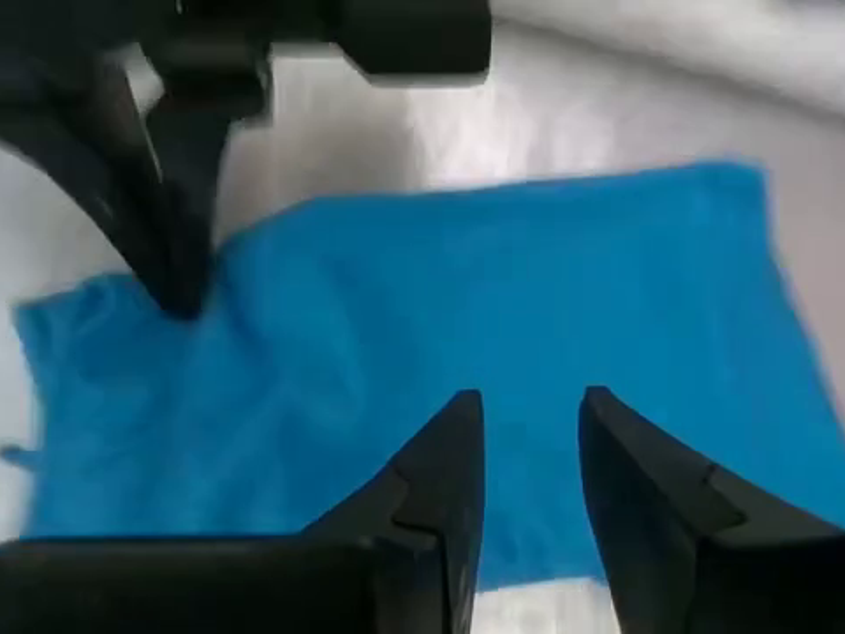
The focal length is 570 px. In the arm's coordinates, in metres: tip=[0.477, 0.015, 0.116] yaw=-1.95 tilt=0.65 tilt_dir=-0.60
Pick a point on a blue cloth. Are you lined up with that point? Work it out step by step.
Blue cloth: pixel (534, 291)
Spot straight below the gripper: (455, 445)
Error right in the image ≈ 0.030 m
Error up in the image ≈ 0.058 m
Image right, in the arm's axes = (cos(yaw), sin(yaw)) = (cos(-1.95), sin(-1.95)) = (-0.370, -0.929)
Image up, in the arm's axes = (-sin(yaw), cos(yaw)) = (0.929, -0.370)
Move = error right × image right + error up × image up = 0.030 × (-0.370, -0.929) + 0.058 × (0.929, -0.370) = (0.043, -0.049) m
Goal = tip + move = (0.477, 0.015) + (0.043, -0.049) = (0.520, -0.034) m
Distance to move = √(0.043² + (-0.049)²) = 0.065 m
Lined up (within 0.02 m)? 0.065 ≥ 0.02, so no
